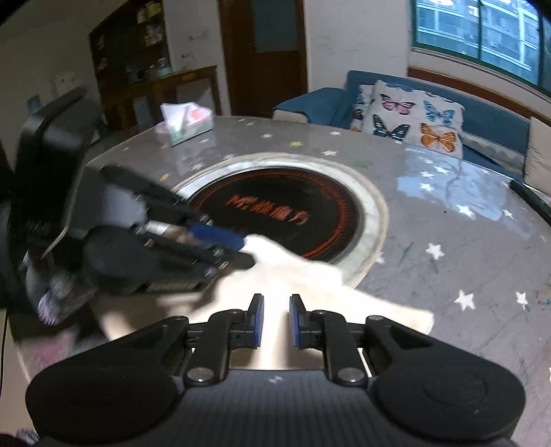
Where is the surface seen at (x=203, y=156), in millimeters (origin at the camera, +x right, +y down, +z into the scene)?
(-139, -157, 464)

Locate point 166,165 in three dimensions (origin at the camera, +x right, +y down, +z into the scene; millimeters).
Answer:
(-209, -140, 452)

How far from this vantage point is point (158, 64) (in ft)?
7.06

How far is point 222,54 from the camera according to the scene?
1.99 m

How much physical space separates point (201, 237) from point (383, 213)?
0.711 ft

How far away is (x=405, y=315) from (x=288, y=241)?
0.15m

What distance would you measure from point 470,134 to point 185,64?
2763mm

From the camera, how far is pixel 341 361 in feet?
0.20

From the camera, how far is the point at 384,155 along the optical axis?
425 mm

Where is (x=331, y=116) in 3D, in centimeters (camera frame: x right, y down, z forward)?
(33.6, -73.0, 139.2)

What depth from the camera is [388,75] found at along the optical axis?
1391 millimetres

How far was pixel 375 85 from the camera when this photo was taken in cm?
134.3

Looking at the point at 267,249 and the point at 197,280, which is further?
the point at 267,249

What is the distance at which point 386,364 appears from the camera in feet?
0.20

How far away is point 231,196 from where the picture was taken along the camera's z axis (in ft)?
1.16

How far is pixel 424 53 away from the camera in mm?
1498

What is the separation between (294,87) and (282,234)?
225.6cm

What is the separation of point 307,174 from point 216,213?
0.499 ft

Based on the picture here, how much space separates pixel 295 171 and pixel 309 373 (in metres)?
0.36

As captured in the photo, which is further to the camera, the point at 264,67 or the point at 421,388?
the point at 264,67

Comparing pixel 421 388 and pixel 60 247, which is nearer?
pixel 421 388

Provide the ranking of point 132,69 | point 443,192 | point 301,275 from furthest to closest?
point 132,69 > point 443,192 > point 301,275

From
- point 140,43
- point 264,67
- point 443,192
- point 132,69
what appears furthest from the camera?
point 132,69
